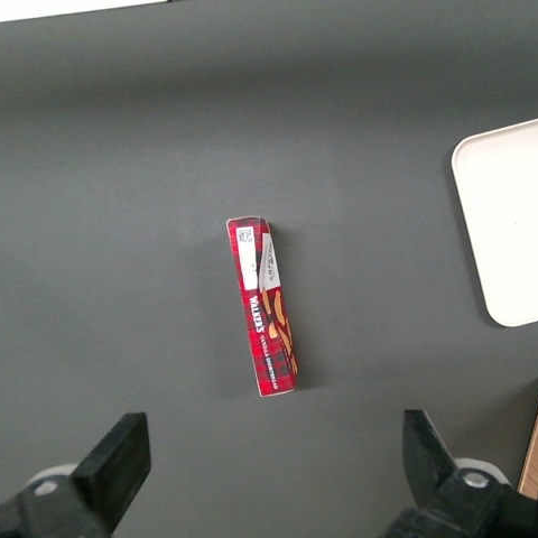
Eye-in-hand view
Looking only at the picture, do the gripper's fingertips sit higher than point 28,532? yes
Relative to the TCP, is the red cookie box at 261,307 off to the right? no
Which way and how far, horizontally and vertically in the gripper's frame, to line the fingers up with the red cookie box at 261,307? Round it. left by 4 centimetres, down by 4 centimetres
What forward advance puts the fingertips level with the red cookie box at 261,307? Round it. 34 centimetres
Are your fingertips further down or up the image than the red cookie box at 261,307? down
